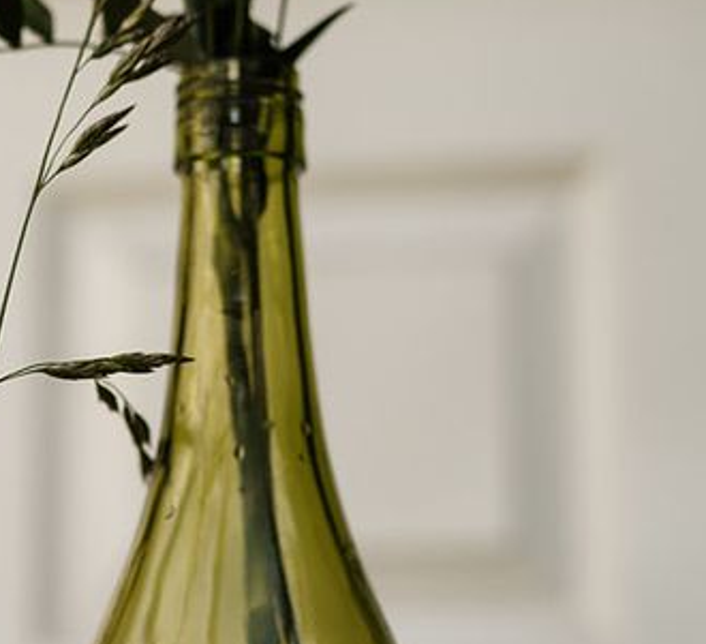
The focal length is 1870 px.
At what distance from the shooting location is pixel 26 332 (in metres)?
1.06

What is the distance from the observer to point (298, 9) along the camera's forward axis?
1091mm

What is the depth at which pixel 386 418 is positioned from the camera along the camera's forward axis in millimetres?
1039

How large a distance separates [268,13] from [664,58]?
22cm

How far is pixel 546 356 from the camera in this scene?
3.45ft

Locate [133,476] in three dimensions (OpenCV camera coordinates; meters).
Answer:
(-0.12, 0.09, 1.04)

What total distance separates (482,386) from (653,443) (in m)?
0.10

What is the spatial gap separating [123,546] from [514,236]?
28 cm

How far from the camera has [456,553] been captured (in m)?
1.03

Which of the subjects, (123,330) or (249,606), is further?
(123,330)

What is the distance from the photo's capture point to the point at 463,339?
3.45ft

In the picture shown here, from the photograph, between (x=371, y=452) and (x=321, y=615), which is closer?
(x=321, y=615)

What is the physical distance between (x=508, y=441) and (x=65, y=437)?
0.81ft

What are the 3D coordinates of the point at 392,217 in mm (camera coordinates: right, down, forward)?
(22, -59, 1072)

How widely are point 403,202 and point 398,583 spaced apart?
22 cm

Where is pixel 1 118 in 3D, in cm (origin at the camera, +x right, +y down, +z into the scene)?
(-20, -12, 108)

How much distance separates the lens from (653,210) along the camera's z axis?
106 centimetres

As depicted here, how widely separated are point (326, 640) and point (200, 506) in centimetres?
5

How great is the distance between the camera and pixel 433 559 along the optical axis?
1.03 metres

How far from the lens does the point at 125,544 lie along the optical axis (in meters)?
1.04

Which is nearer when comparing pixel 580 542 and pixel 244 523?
pixel 244 523
